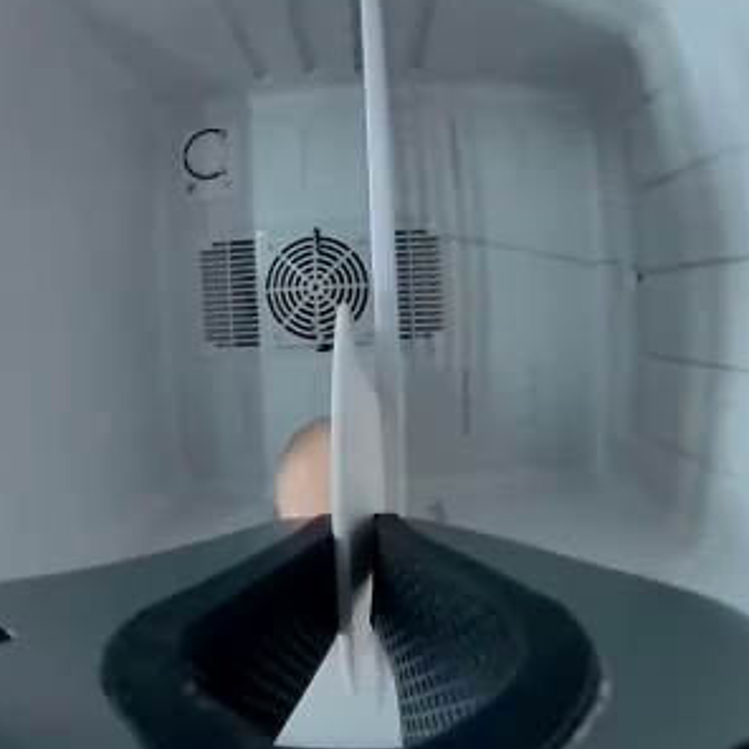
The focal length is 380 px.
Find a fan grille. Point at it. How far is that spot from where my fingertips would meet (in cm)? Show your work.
Where the fingertips would meet: at (332, 513), depth ~ 10.7 cm
Fan grille: at (317, 274), depth ~ 29.2 cm
Ahead = object depth - fingertip depth = 29.2 - 10.7 = 18.5 cm
Right of the fingertips ~ -2.3 cm
Down from the fingertips ~ -9.8 cm
Total distance = sqrt(ahead**2 + right**2 + down**2) = sqrt(18.5**2 + (-2.3)**2 + (-9.8)**2) = 21.1 cm
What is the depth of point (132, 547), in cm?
22.2
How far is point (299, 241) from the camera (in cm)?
29.4
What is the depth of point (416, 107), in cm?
29.0
